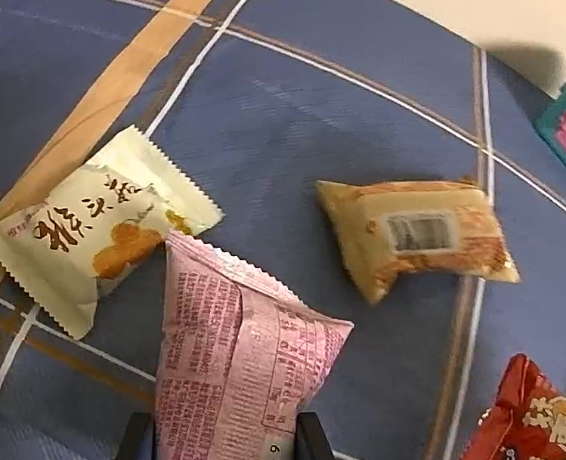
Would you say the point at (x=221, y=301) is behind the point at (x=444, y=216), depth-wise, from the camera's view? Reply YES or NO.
NO
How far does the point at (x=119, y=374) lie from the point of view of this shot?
around 6.7 inches
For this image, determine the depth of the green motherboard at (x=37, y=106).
I can't tell, because I don't see any green motherboard.
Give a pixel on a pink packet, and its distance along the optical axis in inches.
(x=241, y=393), 4.1 inches
